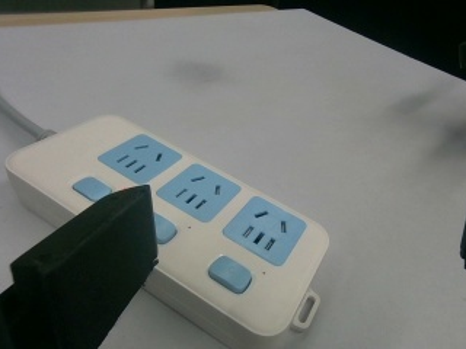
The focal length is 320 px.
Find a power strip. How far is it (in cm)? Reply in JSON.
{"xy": [243, 249], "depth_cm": 15.0}
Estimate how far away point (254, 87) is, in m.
0.339
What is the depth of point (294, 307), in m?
0.134
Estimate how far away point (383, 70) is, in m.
0.468
